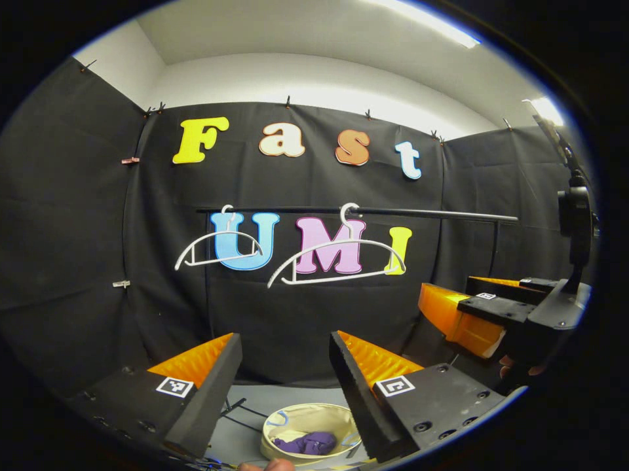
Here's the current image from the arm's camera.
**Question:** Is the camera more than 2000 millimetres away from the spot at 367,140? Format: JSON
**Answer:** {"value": false}

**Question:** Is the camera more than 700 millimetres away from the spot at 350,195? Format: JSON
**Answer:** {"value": true}

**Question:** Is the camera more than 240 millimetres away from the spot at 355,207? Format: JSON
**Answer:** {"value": true}

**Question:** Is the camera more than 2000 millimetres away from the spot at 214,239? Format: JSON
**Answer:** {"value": false}

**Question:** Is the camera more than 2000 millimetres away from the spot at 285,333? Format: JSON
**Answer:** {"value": false}

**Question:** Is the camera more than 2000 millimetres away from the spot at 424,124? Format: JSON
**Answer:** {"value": false}

